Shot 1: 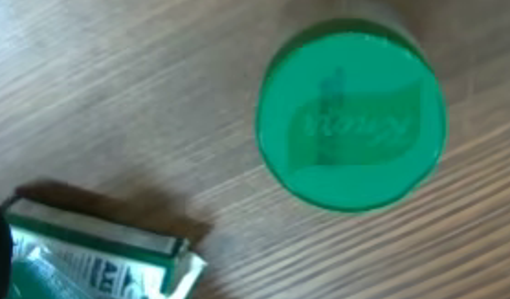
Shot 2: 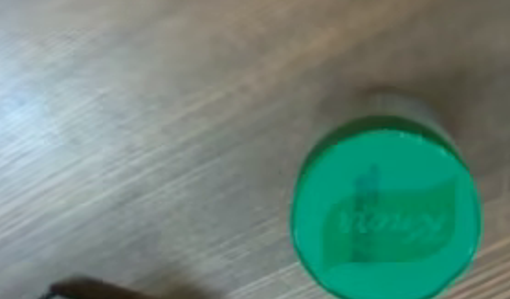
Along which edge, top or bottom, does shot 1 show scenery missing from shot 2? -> Bottom.
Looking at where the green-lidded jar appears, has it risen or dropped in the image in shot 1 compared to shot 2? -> Risen.
